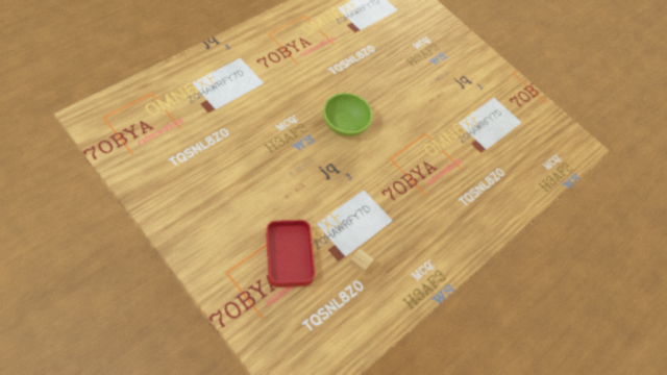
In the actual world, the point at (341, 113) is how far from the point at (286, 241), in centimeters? 27.0
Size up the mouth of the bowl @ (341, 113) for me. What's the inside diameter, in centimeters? 7.9
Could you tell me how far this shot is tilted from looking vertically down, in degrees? 31
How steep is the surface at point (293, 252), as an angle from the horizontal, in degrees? 0
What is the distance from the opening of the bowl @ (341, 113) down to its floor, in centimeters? 2.9
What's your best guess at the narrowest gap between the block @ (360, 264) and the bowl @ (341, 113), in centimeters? 20.4
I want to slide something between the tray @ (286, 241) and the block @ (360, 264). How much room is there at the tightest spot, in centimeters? 5.7
